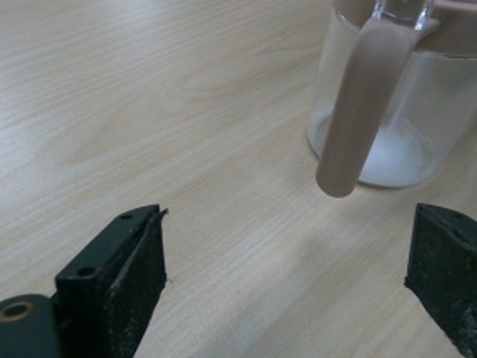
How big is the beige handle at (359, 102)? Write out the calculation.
Real span ≈ 6.7 cm
Edges: (323, 190), (393, 24)
Span in pixels = √((393 − 323)² + (190 − 24)²) = 180 px
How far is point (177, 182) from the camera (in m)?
0.186
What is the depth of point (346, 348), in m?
0.138
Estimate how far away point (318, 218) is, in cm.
17.7
